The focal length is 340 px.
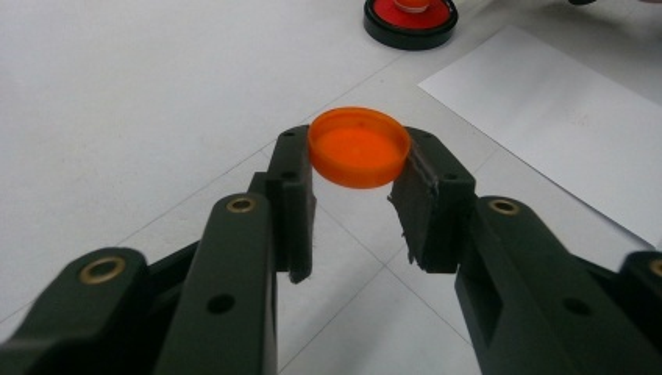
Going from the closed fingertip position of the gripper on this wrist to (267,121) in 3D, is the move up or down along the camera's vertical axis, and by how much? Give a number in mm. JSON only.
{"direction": "up", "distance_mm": 35}

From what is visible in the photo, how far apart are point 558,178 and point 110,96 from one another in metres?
0.268

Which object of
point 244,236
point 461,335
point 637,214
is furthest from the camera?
point 637,214

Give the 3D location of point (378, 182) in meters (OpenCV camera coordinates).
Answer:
(0.014, -0.002, 0.100)

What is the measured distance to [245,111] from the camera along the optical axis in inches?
8.13

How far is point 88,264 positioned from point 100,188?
137 mm

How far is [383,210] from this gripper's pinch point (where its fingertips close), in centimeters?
6.8

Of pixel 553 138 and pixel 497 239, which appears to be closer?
pixel 497 239

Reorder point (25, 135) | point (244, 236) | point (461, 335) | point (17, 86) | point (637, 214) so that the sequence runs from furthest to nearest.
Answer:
point (17, 86) → point (25, 135) → point (637, 214) → point (461, 335) → point (244, 236)

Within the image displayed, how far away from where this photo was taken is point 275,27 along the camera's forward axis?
25.5 centimetres

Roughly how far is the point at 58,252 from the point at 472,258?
0.176 m

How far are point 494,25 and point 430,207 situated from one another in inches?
9.50

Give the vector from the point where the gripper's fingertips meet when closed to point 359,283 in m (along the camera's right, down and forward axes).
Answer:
(0.008, 0.047, 0.042)

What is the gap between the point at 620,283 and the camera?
6.6cm

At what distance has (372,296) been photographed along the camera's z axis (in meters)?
0.147

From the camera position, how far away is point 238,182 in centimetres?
17.8

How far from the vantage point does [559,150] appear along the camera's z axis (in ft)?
0.633

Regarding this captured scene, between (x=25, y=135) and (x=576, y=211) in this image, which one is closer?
(x=576, y=211)

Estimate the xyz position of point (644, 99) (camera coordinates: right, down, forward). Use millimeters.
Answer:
(202, -57, 218)

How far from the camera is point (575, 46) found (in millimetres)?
248

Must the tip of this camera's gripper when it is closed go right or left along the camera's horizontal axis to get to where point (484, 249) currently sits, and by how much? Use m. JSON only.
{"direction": "right", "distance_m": 0.028}

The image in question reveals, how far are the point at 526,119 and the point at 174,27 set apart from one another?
25.5 centimetres

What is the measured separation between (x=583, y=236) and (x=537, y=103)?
3.65 inches

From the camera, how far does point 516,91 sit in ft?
0.722

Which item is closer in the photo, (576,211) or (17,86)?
(576,211)

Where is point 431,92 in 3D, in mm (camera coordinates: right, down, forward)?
(65, -61, 218)

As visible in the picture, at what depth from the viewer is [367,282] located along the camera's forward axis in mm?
150
